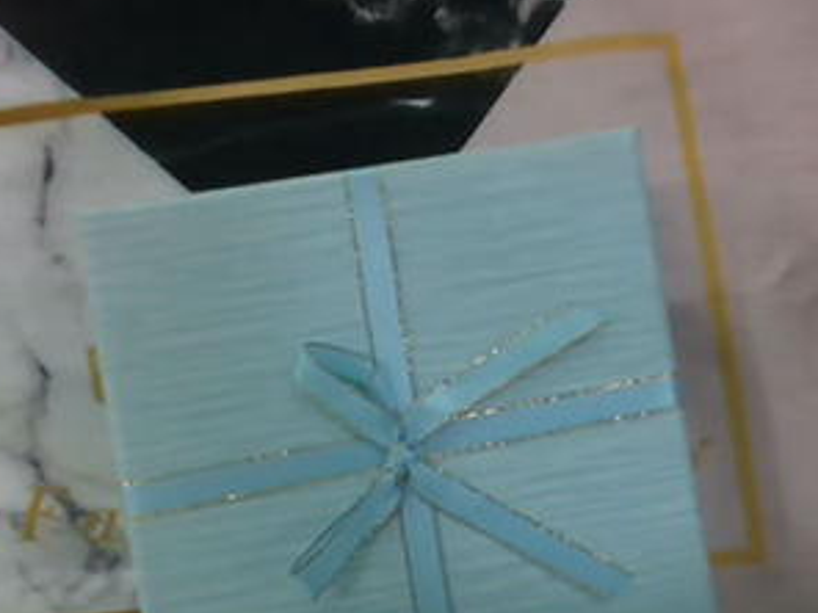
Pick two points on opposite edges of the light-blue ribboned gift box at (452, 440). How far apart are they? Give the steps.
Physical size ≈ 15.4 cm
Edges: (126, 494), (679, 404)
Size in the image = √((679 − 126)² + (494 − 404)²) = 560 px
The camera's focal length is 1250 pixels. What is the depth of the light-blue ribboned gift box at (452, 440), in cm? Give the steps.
Distance = focal length × physical size / size in the image = 1250 × 15.4 / 560 = 34.4 cm
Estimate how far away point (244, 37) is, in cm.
40.0
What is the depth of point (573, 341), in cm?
34.8
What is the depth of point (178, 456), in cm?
33.9
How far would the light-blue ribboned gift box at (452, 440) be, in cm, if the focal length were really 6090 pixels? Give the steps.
Distance = focal length × physical size / size in the image = 6090 × 15.4 / 560 = 167.5 cm
